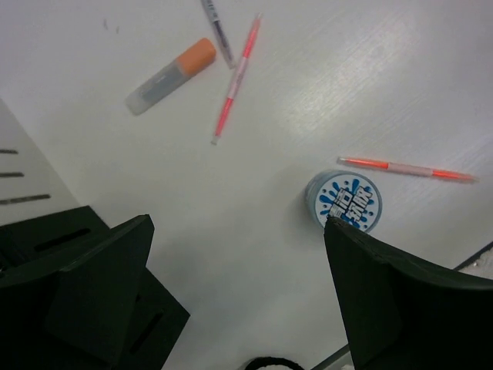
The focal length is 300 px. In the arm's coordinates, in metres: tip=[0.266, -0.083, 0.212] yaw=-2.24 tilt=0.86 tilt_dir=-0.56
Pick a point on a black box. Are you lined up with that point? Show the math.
Black box: pixel (46, 232)
Where the gripper would land if lowered straight down: (264, 197)
Error right in the image ≈ -0.203 m
Error up in the image ≈ -0.028 m
Image right, in the arm's axes = (cos(yaw), sin(yaw)) = (cos(-2.24), sin(-2.24)) = (-0.620, -0.784)
Image up, in the arm's axes = (-sin(yaw), cos(yaw)) = (0.784, -0.620)
Move = error right × image right + error up × image up = -0.203 × (-0.620, -0.784) + (-0.028) × (0.784, -0.620) = (0.104, 0.177) m
Goal = tip + move = (0.266, -0.083) + (0.104, 0.177) = (0.370, 0.094) m
Length of the move = √(0.104² + 0.177²) = 0.205 m
Lined up (within 0.02 m)? 0.205 ≥ 0.02, so no
